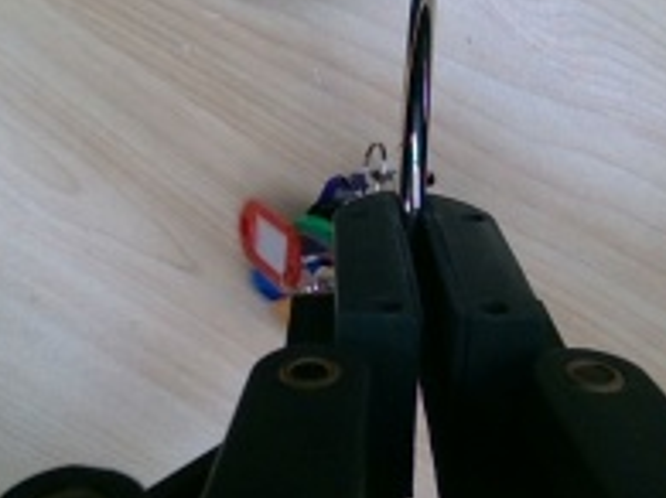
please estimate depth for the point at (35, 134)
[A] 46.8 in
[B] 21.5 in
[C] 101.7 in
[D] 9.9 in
[D]

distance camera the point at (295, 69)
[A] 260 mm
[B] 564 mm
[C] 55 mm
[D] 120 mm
[A]

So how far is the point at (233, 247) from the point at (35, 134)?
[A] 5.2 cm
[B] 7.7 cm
[B]

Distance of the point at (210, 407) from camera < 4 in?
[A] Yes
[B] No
[B]

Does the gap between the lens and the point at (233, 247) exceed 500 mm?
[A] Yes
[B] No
[B]

